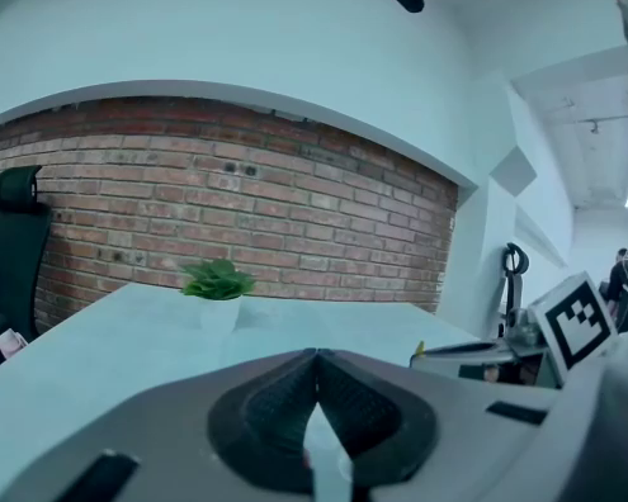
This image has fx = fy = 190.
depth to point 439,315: 94.1 cm
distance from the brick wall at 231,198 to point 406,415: 68.5 cm
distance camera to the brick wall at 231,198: 61.1 cm
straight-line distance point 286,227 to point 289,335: 37.2 cm
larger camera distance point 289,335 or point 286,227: Point 286,227
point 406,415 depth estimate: 4.1 cm
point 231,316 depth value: 39.7 cm
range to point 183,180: 55.7 cm
